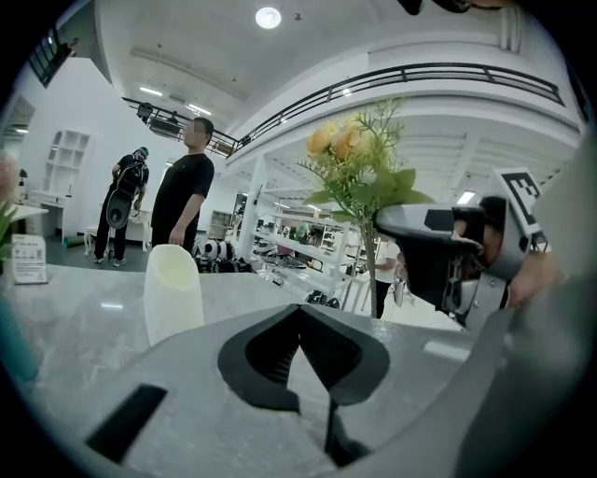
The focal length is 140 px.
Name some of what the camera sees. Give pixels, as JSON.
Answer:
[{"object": "flowers", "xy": [359, 172]}, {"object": "vase", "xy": [173, 291]}]

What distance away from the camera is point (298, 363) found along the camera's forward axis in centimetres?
21.9

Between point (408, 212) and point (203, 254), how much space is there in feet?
9.355

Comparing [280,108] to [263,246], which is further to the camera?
[280,108]

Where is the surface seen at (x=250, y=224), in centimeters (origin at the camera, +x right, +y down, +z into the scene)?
(-94.9, -20.4, 272.1)

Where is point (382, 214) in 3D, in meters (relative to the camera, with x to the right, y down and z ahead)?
(0.088, -0.021, 0.133)

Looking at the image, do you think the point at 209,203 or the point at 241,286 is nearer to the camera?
the point at 241,286

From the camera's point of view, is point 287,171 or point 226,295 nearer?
point 226,295

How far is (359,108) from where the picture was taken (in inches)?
53.09

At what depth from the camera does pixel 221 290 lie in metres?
0.420

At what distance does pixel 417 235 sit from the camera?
0.353ft

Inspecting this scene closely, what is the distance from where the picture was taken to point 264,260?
2.233m

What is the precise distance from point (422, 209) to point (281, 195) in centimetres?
274.0

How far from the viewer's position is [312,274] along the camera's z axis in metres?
2.025

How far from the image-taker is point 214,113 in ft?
15.975

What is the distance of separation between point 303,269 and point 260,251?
89.1 centimetres

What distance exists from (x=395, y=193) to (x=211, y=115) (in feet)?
28.398

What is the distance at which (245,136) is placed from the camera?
13.335 feet
